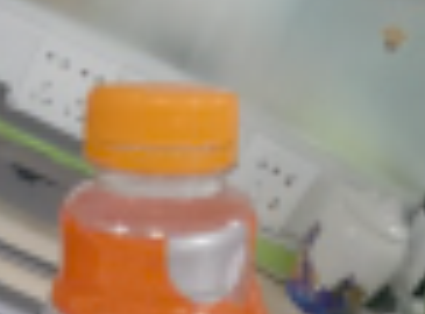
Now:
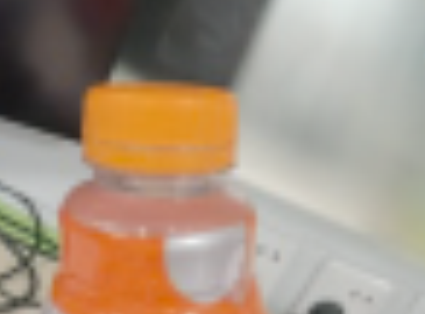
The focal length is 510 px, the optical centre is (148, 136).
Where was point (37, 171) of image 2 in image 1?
out of view
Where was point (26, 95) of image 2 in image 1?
out of view
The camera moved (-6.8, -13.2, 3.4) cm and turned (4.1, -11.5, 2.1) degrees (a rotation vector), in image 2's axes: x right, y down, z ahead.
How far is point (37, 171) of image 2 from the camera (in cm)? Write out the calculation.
Match in image 1: out of view, so can't triangulate
Depth: about 50.6 cm
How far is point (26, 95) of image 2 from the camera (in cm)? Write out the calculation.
Match in image 1: out of view, so can't triangulate
Depth: about 41.6 cm
